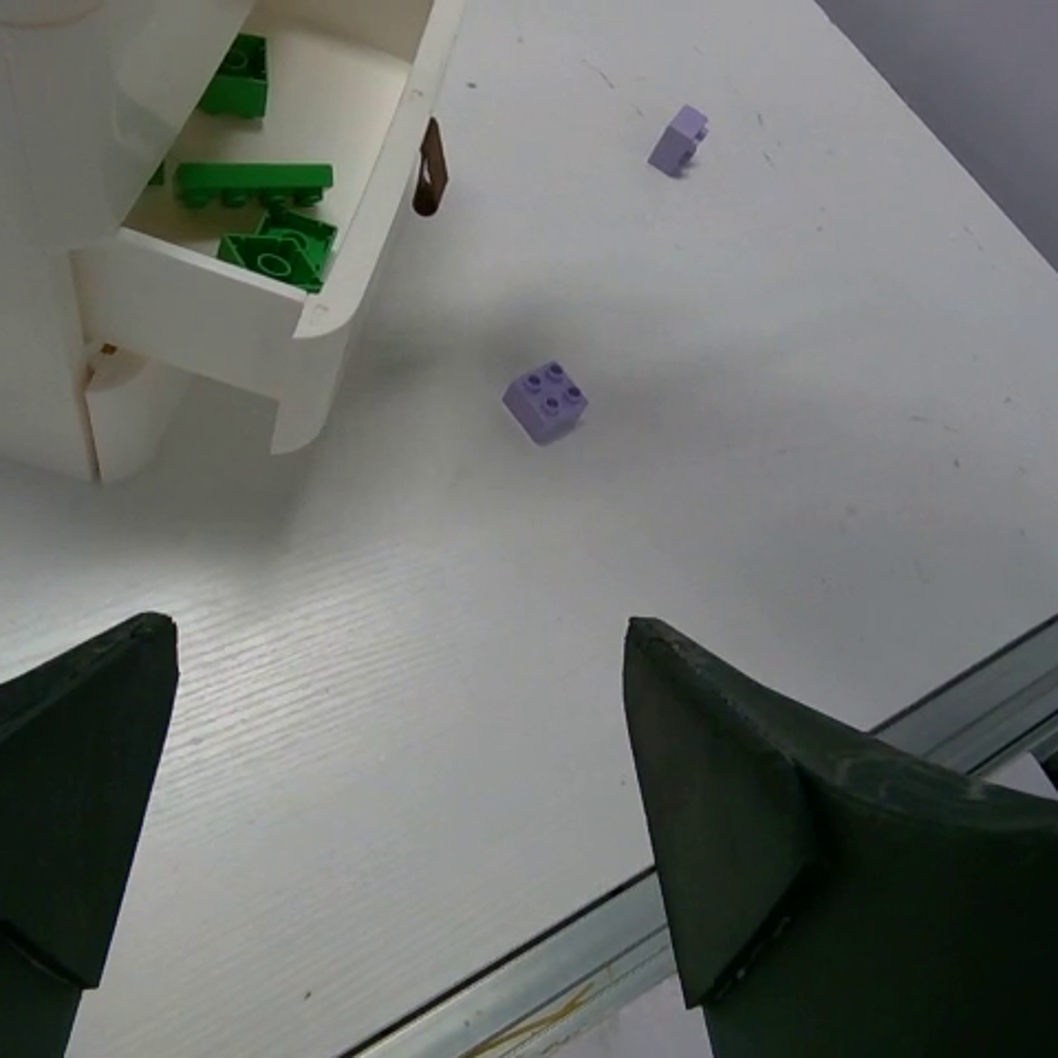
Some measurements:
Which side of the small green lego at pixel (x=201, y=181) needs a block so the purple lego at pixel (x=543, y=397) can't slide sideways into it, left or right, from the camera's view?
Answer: right
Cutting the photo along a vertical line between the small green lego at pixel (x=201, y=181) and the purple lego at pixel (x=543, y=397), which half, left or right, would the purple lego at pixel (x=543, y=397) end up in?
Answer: right
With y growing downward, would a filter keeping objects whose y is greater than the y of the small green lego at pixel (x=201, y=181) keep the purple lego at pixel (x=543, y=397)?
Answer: yes
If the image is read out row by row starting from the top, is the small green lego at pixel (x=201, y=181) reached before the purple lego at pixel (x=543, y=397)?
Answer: yes
